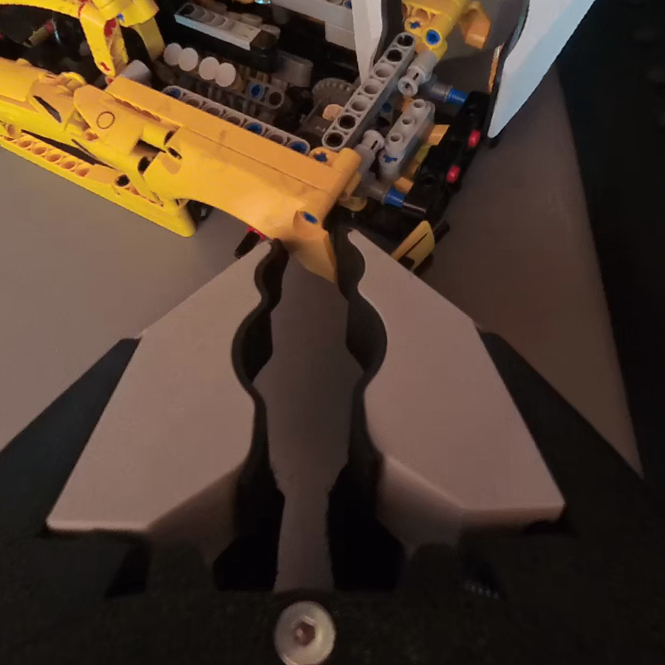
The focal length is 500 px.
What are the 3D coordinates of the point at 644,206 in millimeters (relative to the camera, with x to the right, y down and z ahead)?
(104, -43, 168)

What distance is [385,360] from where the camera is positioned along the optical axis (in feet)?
0.30

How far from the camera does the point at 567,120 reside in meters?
0.20

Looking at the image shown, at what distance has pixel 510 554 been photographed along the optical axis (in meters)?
0.06

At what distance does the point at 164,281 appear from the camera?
181 mm

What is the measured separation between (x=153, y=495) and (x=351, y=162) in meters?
0.10

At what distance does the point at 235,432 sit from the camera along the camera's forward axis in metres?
0.08

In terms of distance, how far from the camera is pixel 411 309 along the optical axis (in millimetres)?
103

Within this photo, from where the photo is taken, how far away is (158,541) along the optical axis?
0.07m

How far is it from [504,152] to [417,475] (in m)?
0.16

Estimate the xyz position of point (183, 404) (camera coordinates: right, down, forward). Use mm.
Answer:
(-24, 11, 81)

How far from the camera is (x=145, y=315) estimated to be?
0.582ft

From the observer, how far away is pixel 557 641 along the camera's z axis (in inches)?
2.10

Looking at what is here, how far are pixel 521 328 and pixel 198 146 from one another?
0.12 meters

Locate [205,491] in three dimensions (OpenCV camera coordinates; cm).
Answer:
(-1.7, 2.1, 6.9)
